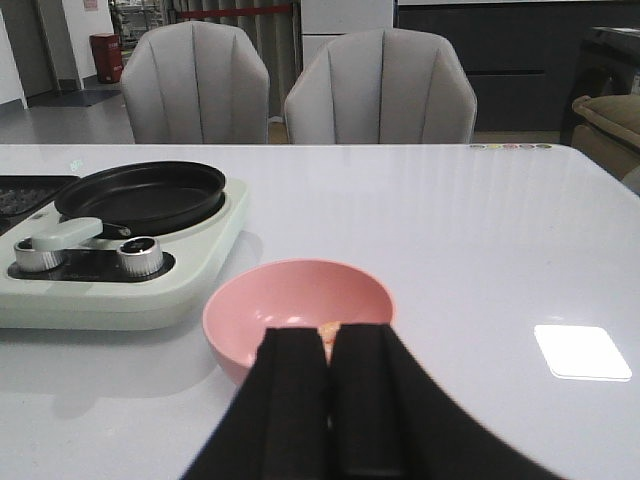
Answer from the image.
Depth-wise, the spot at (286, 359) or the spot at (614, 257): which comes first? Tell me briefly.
That would be the spot at (286, 359).
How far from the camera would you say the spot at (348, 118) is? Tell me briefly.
132.0 cm, roughly.
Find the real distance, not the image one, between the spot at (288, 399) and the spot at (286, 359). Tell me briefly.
~1.3 cm
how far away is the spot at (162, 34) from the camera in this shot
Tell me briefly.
Its depth is about 168.8 cm.
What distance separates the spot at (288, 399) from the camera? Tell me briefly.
Roughly 8.5 cm from the viewpoint.
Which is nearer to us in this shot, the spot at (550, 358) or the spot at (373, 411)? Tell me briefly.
The spot at (373, 411), by the look of it.
